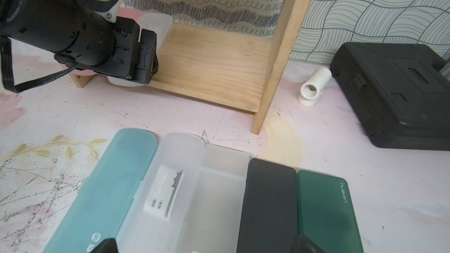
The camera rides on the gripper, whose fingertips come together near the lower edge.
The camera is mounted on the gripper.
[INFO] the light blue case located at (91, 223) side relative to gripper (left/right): left
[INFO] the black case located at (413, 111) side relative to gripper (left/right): right
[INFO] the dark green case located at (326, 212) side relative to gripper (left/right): right
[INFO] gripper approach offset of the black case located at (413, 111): 22.3 centimeters
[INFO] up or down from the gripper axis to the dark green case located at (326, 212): down
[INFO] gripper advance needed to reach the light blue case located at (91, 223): 10.9 centimeters
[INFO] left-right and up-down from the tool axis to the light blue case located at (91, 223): left: 14.6 centimeters, then down: 11.0 centimeters
